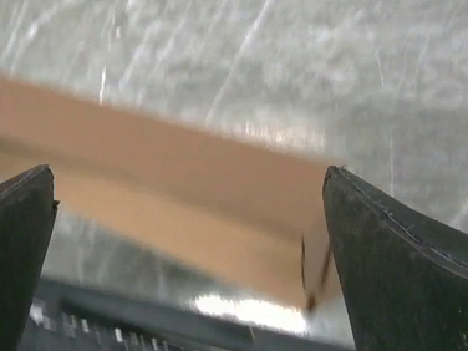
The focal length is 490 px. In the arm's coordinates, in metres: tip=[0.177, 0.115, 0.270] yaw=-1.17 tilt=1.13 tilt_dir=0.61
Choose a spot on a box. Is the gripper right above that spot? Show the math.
Box: pixel (229, 207)
Where the gripper would land: (255, 190)
Gap right in the picture ≈ -0.008 m
Gap up in the picture ≈ -0.006 m
Picture right, in the arm's axes = (cos(yaw), sin(yaw)) = (cos(-1.17), sin(-1.17)) = (0.390, -0.921)
Picture up, in the arm's axes = (-sin(yaw), cos(yaw)) = (0.921, 0.390)
Move = gap right · picture right + gap up · picture up = -0.008 · (0.390, -0.921) + (-0.006) · (0.921, 0.390) = (-0.009, 0.005) m
Target = tip + move = (0.177, 0.115) + (-0.009, 0.005) = (0.168, 0.120) m
Length of the move = √((-0.009)² + 0.005²) = 0.010 m
Lined up (within 0.02 m)? 0.010 < 0.02, so yes
